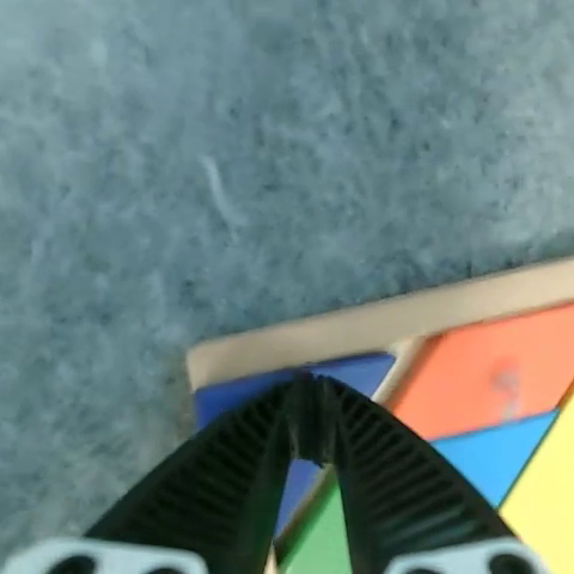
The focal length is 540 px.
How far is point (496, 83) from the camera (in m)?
0.136
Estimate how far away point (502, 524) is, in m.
0.081
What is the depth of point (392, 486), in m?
0.091
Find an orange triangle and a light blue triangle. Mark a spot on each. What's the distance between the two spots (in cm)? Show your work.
Orange triangle: pixel (493, 373), depth: about 13.4 cm
Light blue triangle: pixel (490, 455), depth: about 13.6 cm
Difference in the image plane: about 2.1 cm
Depth difference = 13.6 - 13.4 = 0.2 cm
Straight-line distance = sqrt(difference in the image plane^2 + depth difference^2) = sqrt(2.1^2 + 0.2^2) = 2.1 cm
